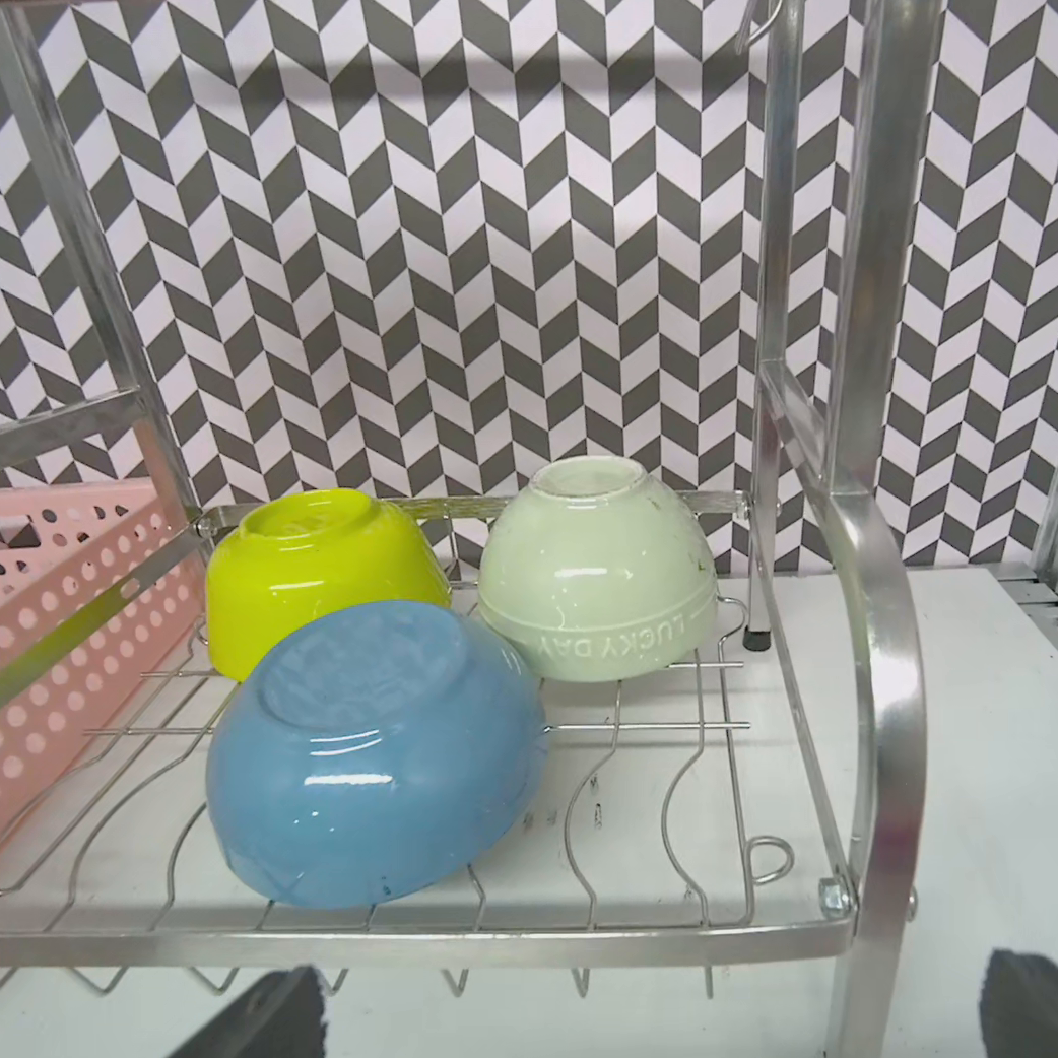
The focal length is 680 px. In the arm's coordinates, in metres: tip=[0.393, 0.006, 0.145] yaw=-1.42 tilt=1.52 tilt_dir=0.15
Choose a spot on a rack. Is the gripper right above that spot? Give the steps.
Rack: at (665, 889)
Going straight down, the gripper lands: below the picture
Error right in the picture ≈ 0.027 m
Error up in the picture ≈ 0.113 m
Picture right, in the arm's axes = (cos(yaw), sin(yaw)) = (cos(-1.42), sin(-1.42)) = (0.150, -0.989)
Picture up, in the arm's axes = (-sin(yaw), cos(yaw)) = (0.989, 0.150)
Move = error right × picture right + error up × picture up = 0.027 × (0.150, -0.989) + 0.113 × (0.989, 0.150) = (0.116, -0.010) m
Goal = tip + move = (0.393, 0.006) + (0.116, -0.010) = (0.509, -0.004) m
Distance to move = √(0.116² + (-0.010)²) = 0.116 m
Lined up (within 0.02 m)? 0.116 ≥ 0.02, so no
